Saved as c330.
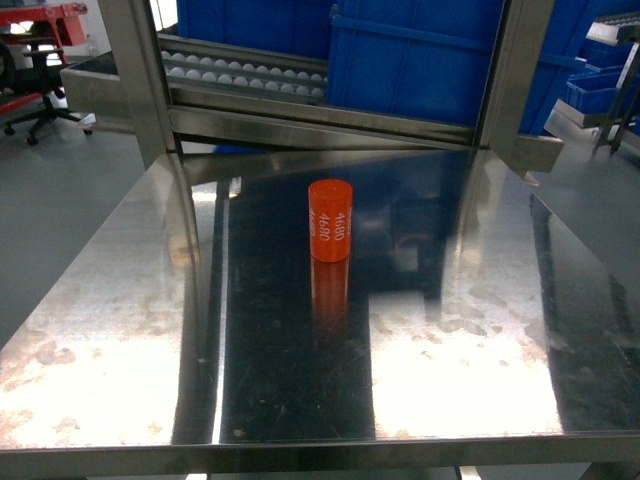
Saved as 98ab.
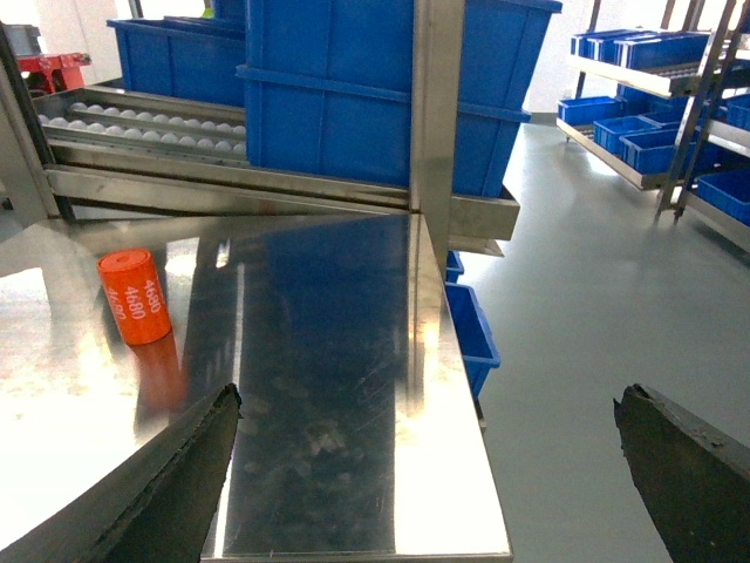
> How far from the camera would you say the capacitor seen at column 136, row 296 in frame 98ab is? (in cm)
43.6cm
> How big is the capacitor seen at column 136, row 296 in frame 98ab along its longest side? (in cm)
9.4cm
